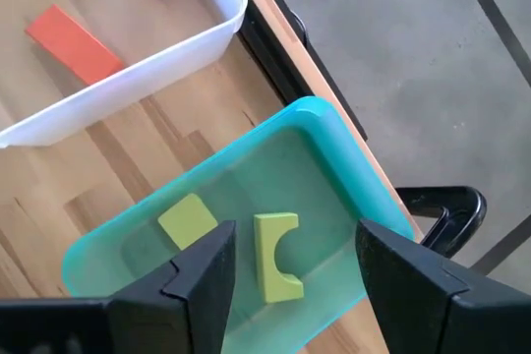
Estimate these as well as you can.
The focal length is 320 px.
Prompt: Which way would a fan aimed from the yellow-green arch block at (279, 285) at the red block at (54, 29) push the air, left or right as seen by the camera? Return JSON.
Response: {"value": "left"}

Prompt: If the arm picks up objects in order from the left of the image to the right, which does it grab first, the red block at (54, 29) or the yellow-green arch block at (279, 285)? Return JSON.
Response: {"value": "the red block"}

